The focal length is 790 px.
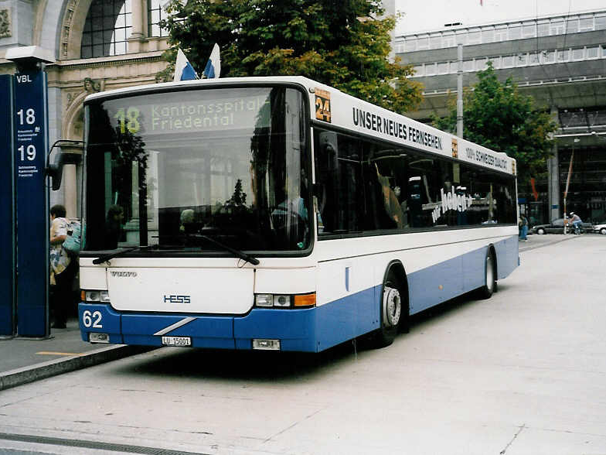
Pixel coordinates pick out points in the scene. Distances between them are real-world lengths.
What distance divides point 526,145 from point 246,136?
3405 cm

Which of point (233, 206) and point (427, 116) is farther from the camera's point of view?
point (427, 116)

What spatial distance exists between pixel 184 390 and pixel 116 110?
2838 mm

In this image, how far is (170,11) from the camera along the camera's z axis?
70.8 ft

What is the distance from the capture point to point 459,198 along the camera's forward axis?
13089 mm

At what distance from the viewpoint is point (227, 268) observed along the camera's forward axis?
287 inches

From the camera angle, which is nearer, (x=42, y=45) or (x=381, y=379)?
(x=381, y=379)

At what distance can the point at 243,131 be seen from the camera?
24.0ft

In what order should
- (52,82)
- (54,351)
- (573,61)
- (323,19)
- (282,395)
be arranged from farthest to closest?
(573,61) > (52,82) > (323,19) > (54,351) > (282,395)

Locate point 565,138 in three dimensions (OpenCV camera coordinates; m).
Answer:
(20.29, -6.90, 60.92)

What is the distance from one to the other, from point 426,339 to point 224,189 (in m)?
4.24

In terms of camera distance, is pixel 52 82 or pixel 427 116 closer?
pixel 52 82

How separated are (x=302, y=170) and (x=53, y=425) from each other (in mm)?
3048

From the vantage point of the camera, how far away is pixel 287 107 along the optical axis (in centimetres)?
729

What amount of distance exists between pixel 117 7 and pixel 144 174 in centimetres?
3248

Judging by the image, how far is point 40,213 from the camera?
9.70 m

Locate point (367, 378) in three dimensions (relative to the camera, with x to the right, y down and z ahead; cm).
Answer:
(64, 149, 775)

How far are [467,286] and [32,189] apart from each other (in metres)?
7.44

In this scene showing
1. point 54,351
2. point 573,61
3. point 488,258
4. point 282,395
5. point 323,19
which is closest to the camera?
point 282,395

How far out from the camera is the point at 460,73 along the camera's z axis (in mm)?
28119

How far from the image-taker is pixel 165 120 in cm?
760

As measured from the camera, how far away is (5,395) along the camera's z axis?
23.9ft

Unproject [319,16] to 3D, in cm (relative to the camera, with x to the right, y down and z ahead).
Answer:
(40, -510, 1902)
